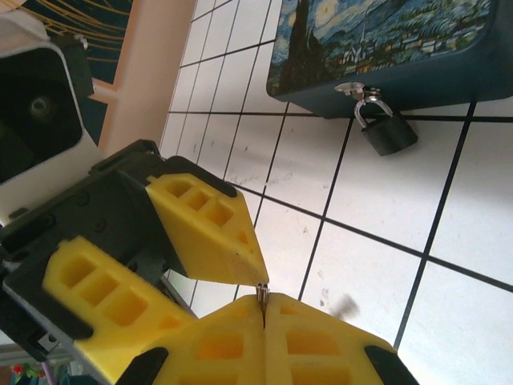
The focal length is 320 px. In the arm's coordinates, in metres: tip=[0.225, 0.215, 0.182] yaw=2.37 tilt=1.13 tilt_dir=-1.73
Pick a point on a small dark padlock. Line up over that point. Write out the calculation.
Small dark padlock: pixel (386, 132)
Going straight down, the gripper lands at: (478, 311)
Gap right in the image ≈ -0.021 m
Gap up in the image ≈ 0.128 m
Image right, in the arm's axes = (cos(yaw), sin(yaw)) = (cos(2.37), sin(2.37)) = (-0.717, 0.697)
Image up, in the arm's axes = (-sin(yaw), cos(yaw)) = (-0.697, -0.717)
Move = gap right * image right + gap up * image up = -0.021 * (-0.717, 0.697) + 0.128 * (-0.697, -0.717) = (-0.074, -0.106) m
New position = tip + move = (0.225, 0.215) + (-0.074, -0.106) = (0.151, 0.109) m
Length of the move = sqrt((-0.074)^2 + (-0.106)^2) = 0.129 m
Lined up before moving (within 0.02 m)? 0.129 >= 0.02, so no
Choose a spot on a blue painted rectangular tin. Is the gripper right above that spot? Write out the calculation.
Blue painted rectangular tin: pixel (385, 41)
Going straight down, the gripper lands at: (478, 311)
Gap right in the image ≈ 0.014 m (measured parallel to the ground, though from here the point appears left of the landing spot)
Gap up in the image ≈ 0.155 m
Image right, in the arm's axes = (cos(yaw), sin(yaw)) = (cos(2.37), sin(2.37)) = (-0.717, 0.697)
Image up, in the arm's axes = (-sin(yaw), cos(yaw)) = (-0.697, -0.717)
Move = gap right * image right + gap up * image up = 0.014 * (-0.717, 0.697) + 0.155 * (-0.697, -0.717) = (-0.118, -0.101) m
New position = tip + move = (0.225, 0.215) + (-0.118, -0.101) = (0.107, 0.114) m
Length of the move = sqrt((-0.118)^2 + (-0.101)^2) = 0.155 m
Lined up (within 0.02 m)? 0.155 >= 0.02, so no
